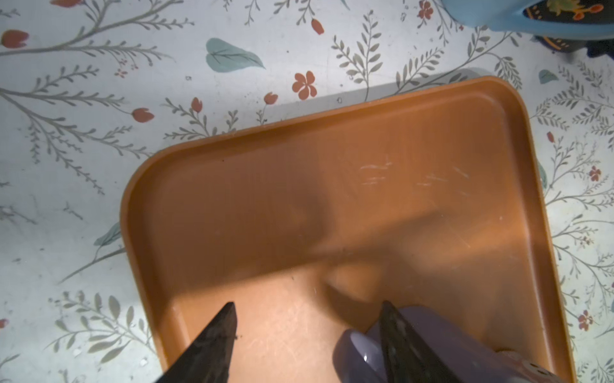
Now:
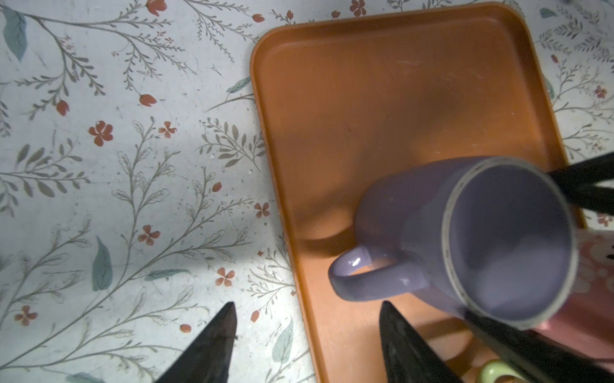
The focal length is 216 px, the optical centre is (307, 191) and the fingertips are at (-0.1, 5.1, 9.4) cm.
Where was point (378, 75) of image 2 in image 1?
[332, 191]
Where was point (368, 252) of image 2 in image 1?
out of view
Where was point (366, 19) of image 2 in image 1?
[313, 118]
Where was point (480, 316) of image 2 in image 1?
out of view
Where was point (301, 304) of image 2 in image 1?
out of view
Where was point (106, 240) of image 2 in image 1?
out of view
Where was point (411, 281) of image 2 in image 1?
out of view
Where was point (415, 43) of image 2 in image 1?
[385, 138]
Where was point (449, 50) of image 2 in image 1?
[429, 143]
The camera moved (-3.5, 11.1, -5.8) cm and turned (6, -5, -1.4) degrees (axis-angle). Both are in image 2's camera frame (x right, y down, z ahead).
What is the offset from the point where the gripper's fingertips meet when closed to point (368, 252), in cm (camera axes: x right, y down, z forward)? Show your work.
Same point in image 1: out of view, so can't triangulate
Depth ~ 15.2 cm
Right of the camera ~ 4.3 cm
Down from the camera ~ 4.0 cm
From the fingertips = (right, down, depth) - fingertips = (4.3, 4.0, 15.2) - (-0.1, 5.1, 9.4) = (4.4, -1.1, 5.8) cm
Between the fingers? no
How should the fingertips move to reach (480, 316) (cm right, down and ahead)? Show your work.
Same point in image 1: out of view, so can't triangulate
Depth ~ 9.1 cm
Right of the camera ~ 7.3 cm
Down from the camera ~ 4.9 cm
From the fingertips = (right, down, depth) - fingertips = (7.3, 4.9, 9.1) - (-0.1, 5.1, 9.4) = (7.4, -0.2, -0.3) cm
Between the fingers? no
